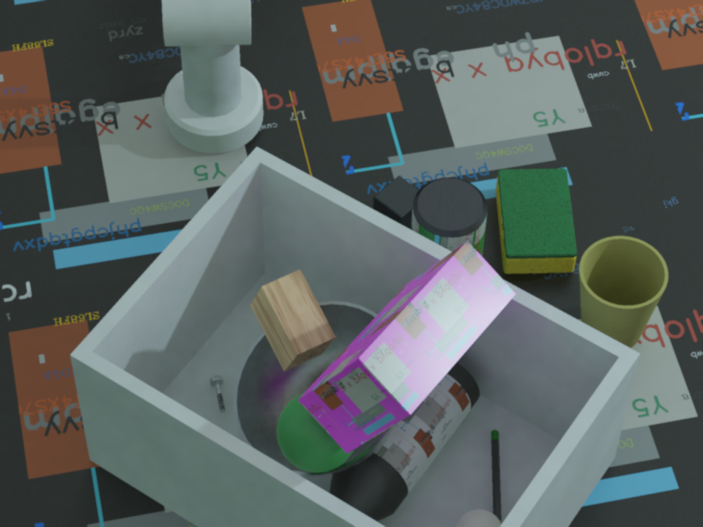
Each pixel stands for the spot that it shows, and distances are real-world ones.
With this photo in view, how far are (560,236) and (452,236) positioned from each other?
153mm

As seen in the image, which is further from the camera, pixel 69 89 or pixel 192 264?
pixel 69 89

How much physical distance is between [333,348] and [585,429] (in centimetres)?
25.9

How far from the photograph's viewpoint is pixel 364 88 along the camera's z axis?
1.985 metres

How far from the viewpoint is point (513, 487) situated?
1721 mm

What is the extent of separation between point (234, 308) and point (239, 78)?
231 millimetres

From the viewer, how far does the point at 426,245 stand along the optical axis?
166.3cm

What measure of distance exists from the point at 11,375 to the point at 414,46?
54.4 cm

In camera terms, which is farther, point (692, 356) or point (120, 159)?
point (120, 159)

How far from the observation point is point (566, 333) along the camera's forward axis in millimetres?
1622

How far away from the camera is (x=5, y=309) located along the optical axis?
5.986ft

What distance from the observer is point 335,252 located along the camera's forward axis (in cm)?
174.6

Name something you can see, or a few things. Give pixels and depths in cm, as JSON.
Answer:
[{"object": "block", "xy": [292, 320], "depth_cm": 164.1}, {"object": "bolt", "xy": [217, 384], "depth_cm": 176.8}]

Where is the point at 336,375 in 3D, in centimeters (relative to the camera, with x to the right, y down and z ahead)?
(-1.2, 8.6, 152.1)

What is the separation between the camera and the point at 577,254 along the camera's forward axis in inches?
73.62

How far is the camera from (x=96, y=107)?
6.448ft

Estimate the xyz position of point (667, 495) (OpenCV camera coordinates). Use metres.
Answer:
(0.275, 0.202, 1.722)

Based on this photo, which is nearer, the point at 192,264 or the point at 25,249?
the point at 192,264
